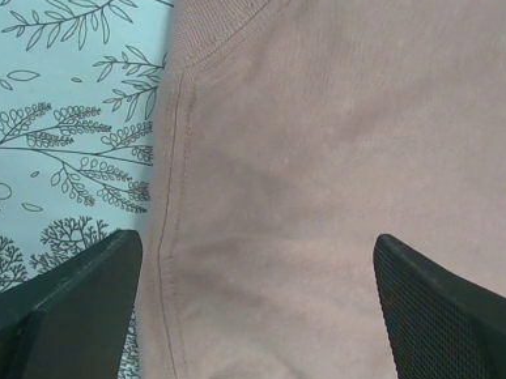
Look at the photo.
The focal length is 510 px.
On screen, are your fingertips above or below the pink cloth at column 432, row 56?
Below.
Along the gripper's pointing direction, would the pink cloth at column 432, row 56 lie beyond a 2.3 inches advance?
Yes.
